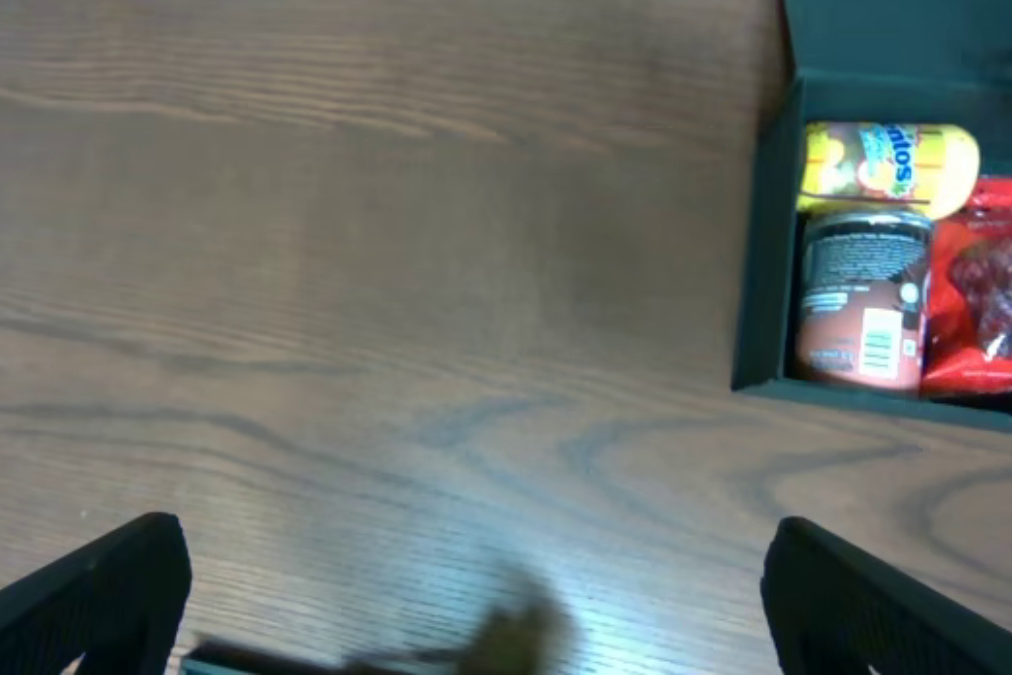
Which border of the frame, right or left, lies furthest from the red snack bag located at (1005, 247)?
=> Left.
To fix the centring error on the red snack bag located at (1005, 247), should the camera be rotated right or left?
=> Right.
